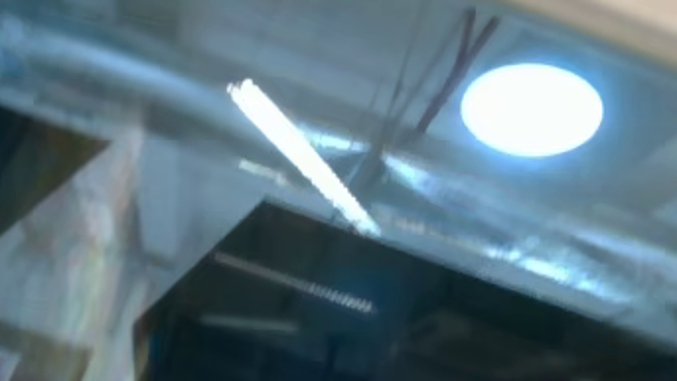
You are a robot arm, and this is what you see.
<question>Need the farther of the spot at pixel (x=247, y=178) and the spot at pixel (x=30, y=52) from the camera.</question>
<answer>Seen from the camera, of the spot at pixel (x=247, y=178) and the spot at pixel (x=30, y=52) the further one is the spot at pixel (x=247, y=178).</answer>
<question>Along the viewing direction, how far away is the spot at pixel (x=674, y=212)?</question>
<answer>From the viewpoint of this photo, the spot at pixel (x=674, y=212) is 72.1 centimetres away.</answer>
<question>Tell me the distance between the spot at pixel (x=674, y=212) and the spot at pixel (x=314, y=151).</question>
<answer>The distance from the spot at pixel (x=674, y=212) to the spot at pixel (x=314, y=151) is 39.9 centimetres.</answer>
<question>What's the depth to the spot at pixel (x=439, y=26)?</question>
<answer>The spot at pixel (x=439, y=26) appears at a camera distance of 62.2 centimetres.</answer>
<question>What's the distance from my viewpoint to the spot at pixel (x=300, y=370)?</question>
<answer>The estimated depth of the spot at pixel (x=300, y=370) from the camera is 79.0 centimetres.</answer>
